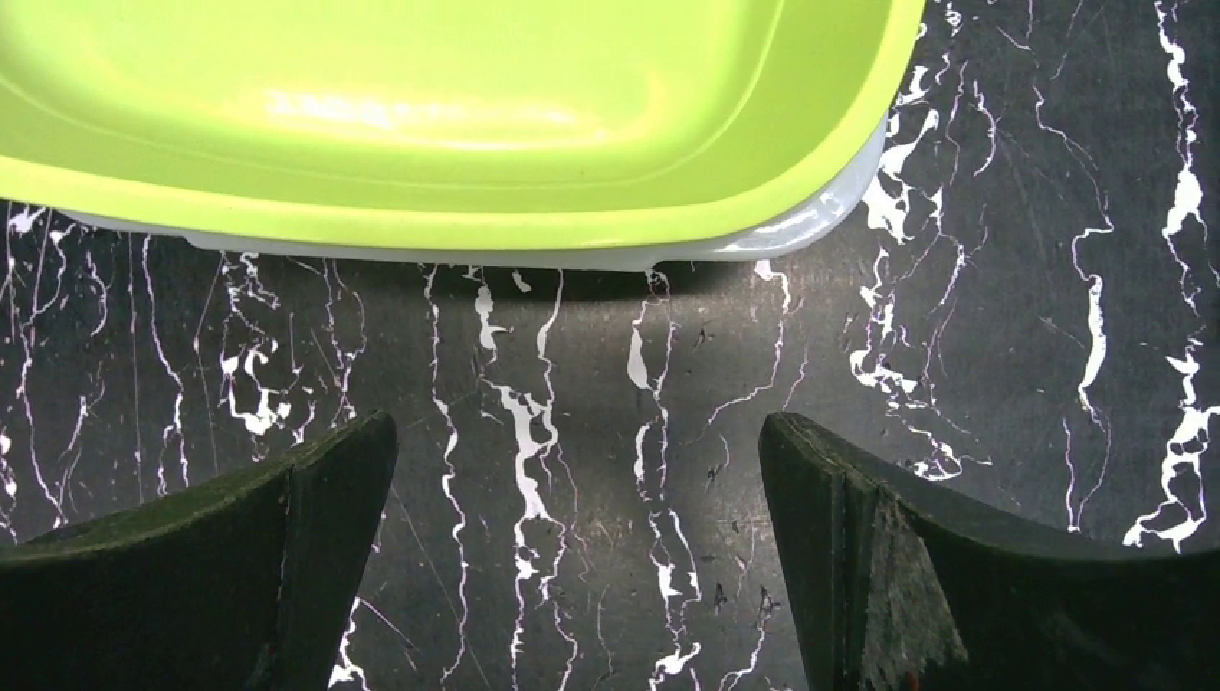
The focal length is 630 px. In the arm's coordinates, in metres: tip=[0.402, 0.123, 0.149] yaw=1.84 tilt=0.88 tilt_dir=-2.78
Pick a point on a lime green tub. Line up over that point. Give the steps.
Lime green tub: pixel (535, 133)
Going straight down, the gripper lands at: (620, 388)
Gap right in the image ≈ -0.023 m
Gap up in the image ≈ 0.091 m
Image right, in the arm's axes = (cos(yaw), sin(yaw)) = (cos(1.84), sin(1.84)) = (-0.266, 0.964)
Image up, in the arm's axes = (-sin(yaw), cos(yaw)) = (-0.964, -0.266)
Move = gap right * image right + gap up * image up = -0.023 * (-0.266, 0.964) + 0.091 * (-0.964, -0.266) = (-0.082, -0.046) m
New position = tip + move = (0.402, 0.123) + (-0.082, -0.046) = (0.320, 0.077) m
Length of the move = sqrt((-0.082)^2 + (-0.046)^2) = 0.094 m
Lined up before moving (within 0.02 m)? 0.094 >= 0.02, so no
